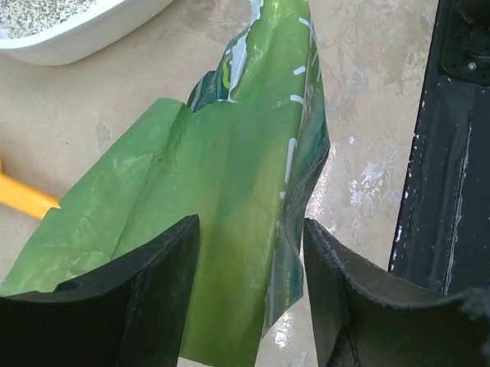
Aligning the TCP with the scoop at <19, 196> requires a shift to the left.
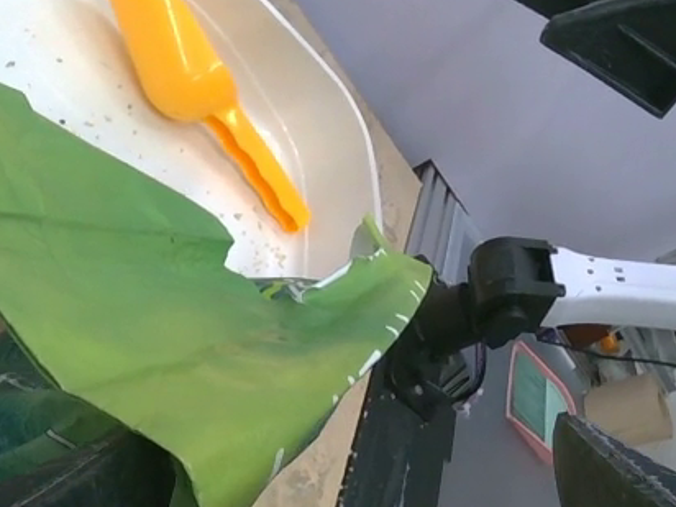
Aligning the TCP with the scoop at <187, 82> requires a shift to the left.
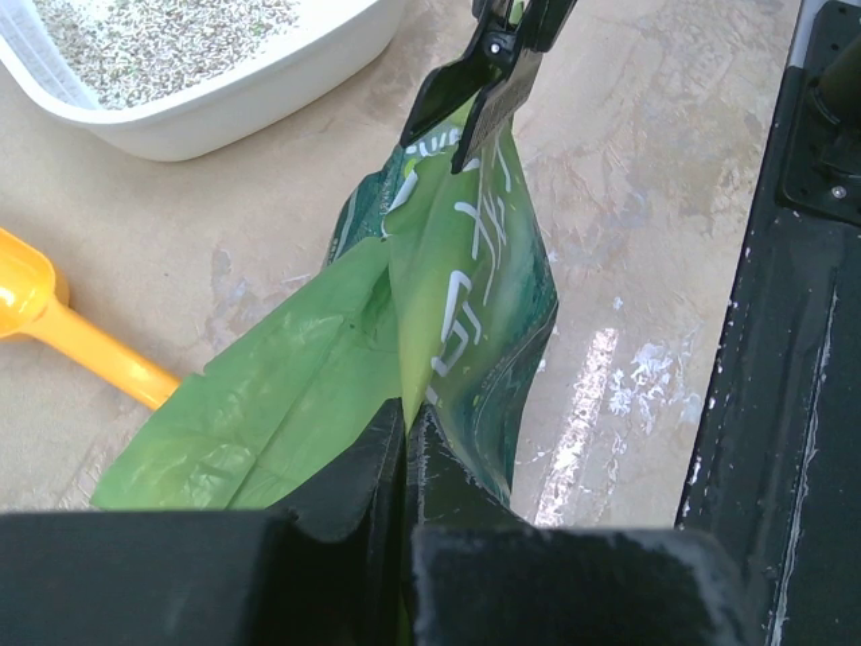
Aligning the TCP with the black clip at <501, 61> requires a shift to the right.
